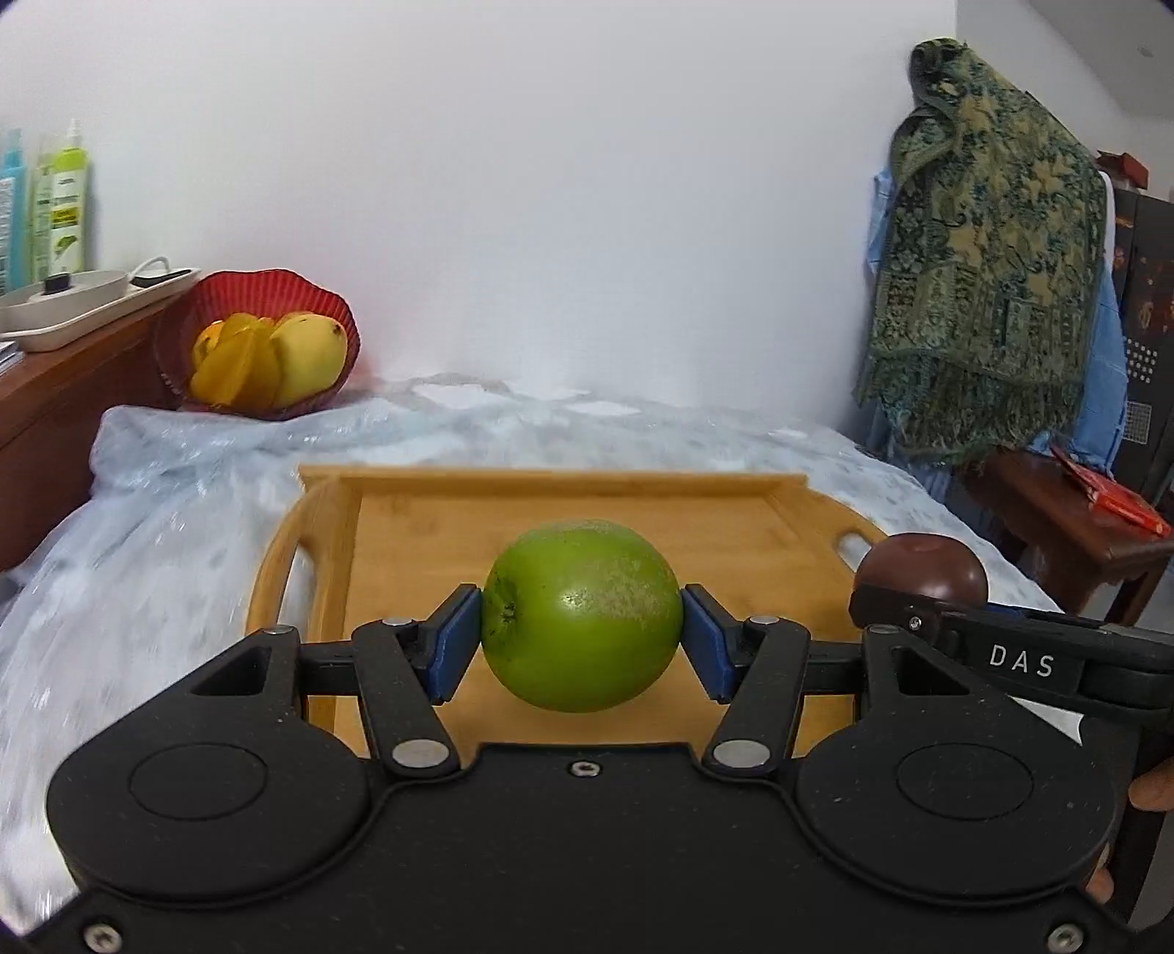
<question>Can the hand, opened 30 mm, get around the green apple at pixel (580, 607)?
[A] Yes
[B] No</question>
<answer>[B] No</answer>
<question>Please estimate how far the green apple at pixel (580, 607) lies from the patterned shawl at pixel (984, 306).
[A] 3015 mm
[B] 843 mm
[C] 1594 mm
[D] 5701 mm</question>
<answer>[B] 843 mm</answer>
